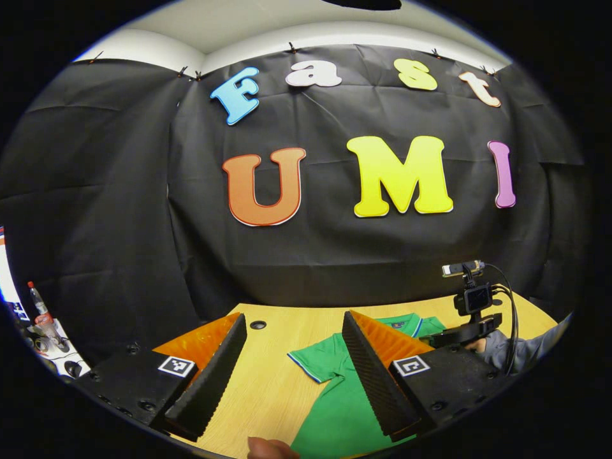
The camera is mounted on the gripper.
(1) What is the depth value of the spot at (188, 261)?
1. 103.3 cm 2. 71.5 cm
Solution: 2.
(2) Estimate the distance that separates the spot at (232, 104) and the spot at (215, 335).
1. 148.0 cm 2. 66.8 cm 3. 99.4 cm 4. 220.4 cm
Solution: 3.
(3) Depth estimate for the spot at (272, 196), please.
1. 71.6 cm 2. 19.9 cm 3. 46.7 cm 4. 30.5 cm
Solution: 1.
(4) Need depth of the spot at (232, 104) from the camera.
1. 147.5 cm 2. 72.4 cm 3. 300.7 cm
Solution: 2.
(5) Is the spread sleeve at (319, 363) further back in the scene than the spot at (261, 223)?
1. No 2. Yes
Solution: 1.
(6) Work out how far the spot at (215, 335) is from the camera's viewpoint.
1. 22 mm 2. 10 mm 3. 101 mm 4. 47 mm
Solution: 3.
